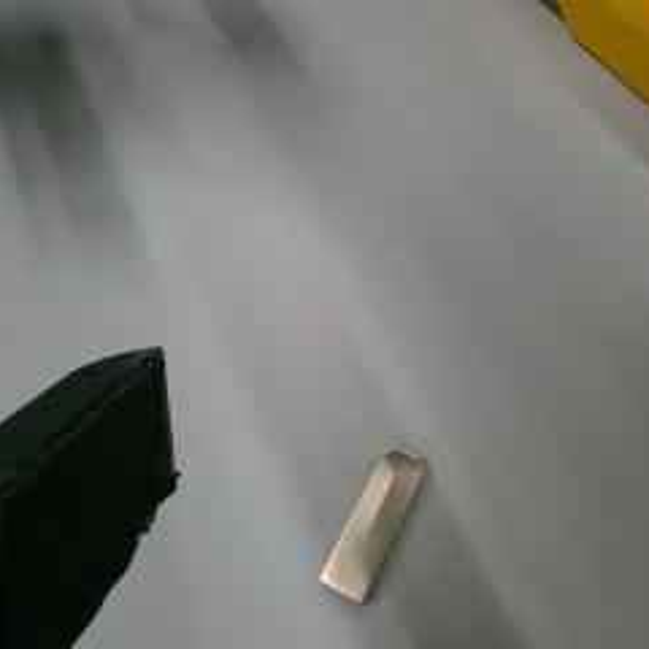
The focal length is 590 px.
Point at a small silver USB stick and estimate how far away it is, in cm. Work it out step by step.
Position in the image: (374, 528)
Edges: (341, 591), (410, 453)
Size in the image = √((410 - 341)² + (591 - 453)²) = 154 px
Physical size ≈ 3.7 cm
Depth = focal length · physical size / size in the image = 590 · 3.7 / 154 = 14.2 cm
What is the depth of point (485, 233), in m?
0.191
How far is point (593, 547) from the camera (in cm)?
14.0
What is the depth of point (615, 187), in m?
0.194
